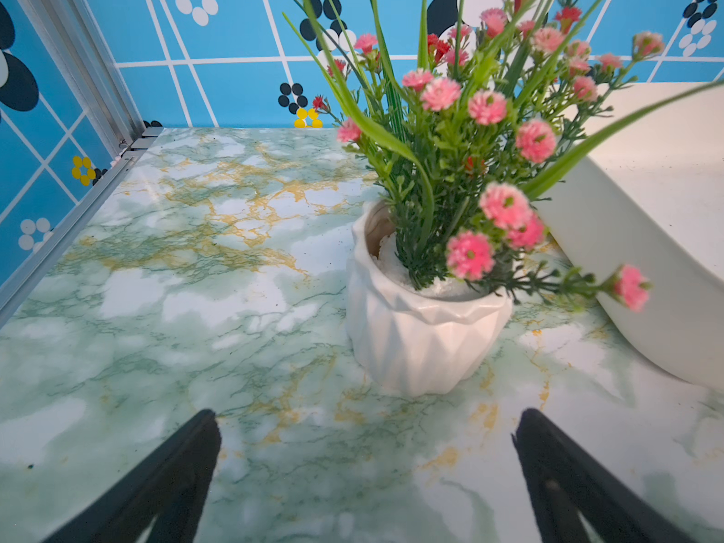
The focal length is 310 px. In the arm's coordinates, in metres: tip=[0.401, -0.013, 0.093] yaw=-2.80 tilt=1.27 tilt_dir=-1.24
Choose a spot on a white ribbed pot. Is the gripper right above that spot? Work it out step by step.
White ribbed pot: at (422, 341)
Spot straight below the gripper: (358, 488)
Gap right in the picture ≈ 0.029 m
Gap up in the picture ≈ 0.042 m
Picture right, in the arm's axes = (cos(yaw), sin(yaw)) = (cos(-2.80), sin(-2.80)) = (-0.942, -0.335)
Picture up, in the arm's axes = (-sin(yaw), cos(yaw)) = (0.335, -0.942)
Move = gap right * picture right + gap up * picture up = 0.029 * (-0.942, -0.335) + 0.042 * (0.335, -0.942) = (-0.013, -0.049) m
Target = tip + move = (0.401, -0.013) + (-0.013, -0.049) = (0.388, -0.062) m
Distance to move = sqrt((-0.013)^2 + (-0.049)^2) = 0.051 m
Lined up (within 0.02 m)? 0.051 >= 0.02, so no
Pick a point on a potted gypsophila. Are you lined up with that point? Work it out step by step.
Potted gypsophila: at (465, 132)
Spot straight below the gripper: (358, 488)
Gap right in the picture ≈ 0.028 m
Gap up in the picture ≈ 0.052 m
Picture right, in the arm's axes = (cos(yaw), sin(yaw)) = (cos(-2.80), sin(-2.80)) = (-0.942, -0.335)
Picture up, in the arm's axes = (-sin(yaw), cos(yaw)) = (0.335, -0.942)
Move = gap right * picture right + gap up * picture up = 0.028 * (-0.942, -0.335) + 0.052 * (0.335, -0.942) = (-0.009, -0.058) m
Target = tip + move = (0.401, -0.013) + (-0.009, -0.058) = (0.392, -0.071) m
Distance to move = sqrt((-0.009)^2 + (-0.058)^2) = 0.059 m
Lined up (within 0.02 m)? 0.059 >= 0.02, so no
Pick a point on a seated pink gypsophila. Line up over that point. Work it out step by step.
Seated pink gypsophila: at (471, 262)
Spot straight below the gripper: (358, 488)
Gap right in the picture ≈ 0.024 m
Gap up in the picture ≈ 0.017 m
Picture right, in the arm's axes = (cos(yaw), sin(yaw)) = (cos(-2.80), sin(-2.80)) = (-0.942, -0.335)
Picture up, in the arm's axes = (-sin(yaw), cos(yaw)) = (0.335, -0.942)
Move = gap right * picture right + gap up * picture up = 0.024 * (-0.942, -0.335) + 0.017 * (0.335, -0.942) = (-0.017, -0.024) m
Target = tip + move = (0.401, -0.013) + (-0.017, -0.024) = (0.384, -0.037) m
Distance to move = sqrt((-0.017)^2 + (-0.024)^2) = 0.029 m
Lined up before moving (within 0.02 m)? 0.029 >= 0.02, so no
